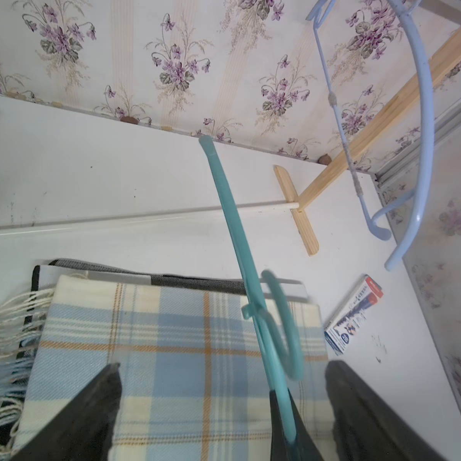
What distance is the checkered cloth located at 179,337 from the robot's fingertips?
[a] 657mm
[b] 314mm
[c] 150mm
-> [b] 314mm
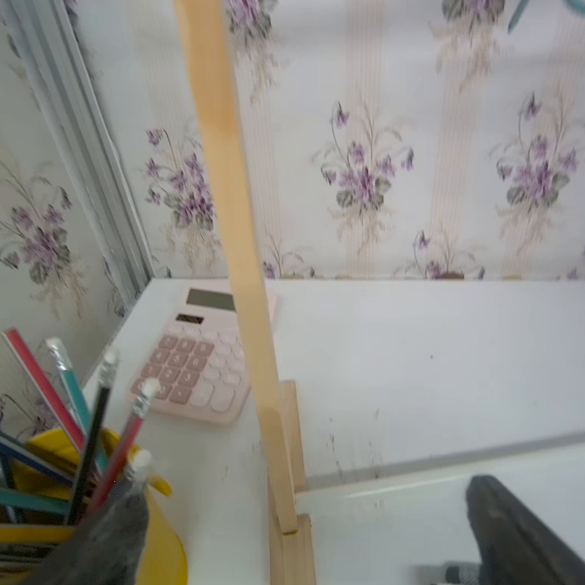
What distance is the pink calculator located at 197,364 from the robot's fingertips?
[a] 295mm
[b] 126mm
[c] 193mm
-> [a] 295mm
